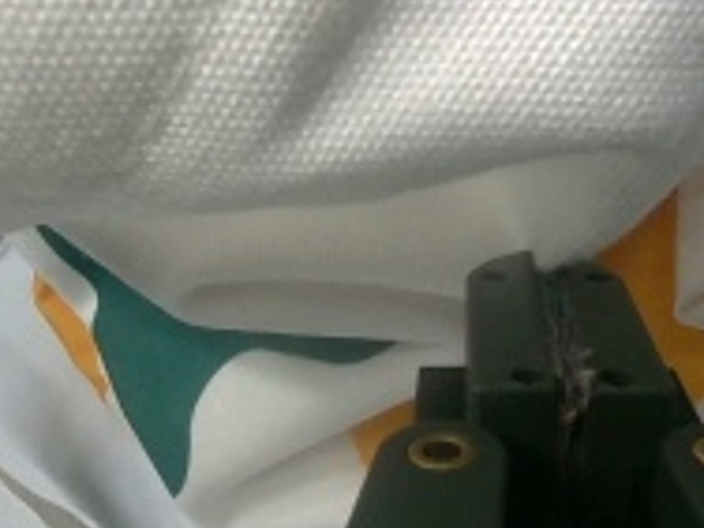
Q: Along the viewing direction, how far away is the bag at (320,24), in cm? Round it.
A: 10
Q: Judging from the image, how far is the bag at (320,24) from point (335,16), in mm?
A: 4
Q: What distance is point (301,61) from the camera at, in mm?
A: 103
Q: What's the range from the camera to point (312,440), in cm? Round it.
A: 17
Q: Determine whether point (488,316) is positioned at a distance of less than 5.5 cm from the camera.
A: no
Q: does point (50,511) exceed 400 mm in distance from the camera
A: no
